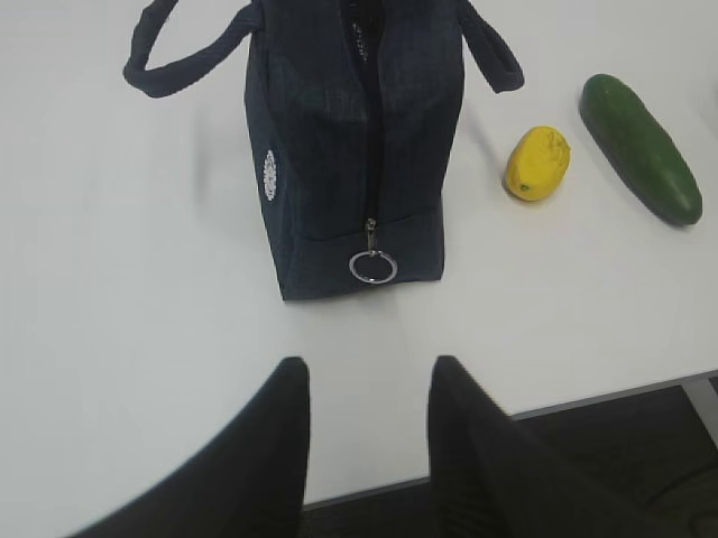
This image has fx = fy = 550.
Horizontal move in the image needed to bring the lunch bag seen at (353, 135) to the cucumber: right.
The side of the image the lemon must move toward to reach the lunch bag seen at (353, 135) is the left.
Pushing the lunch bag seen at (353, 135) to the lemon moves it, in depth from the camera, farther
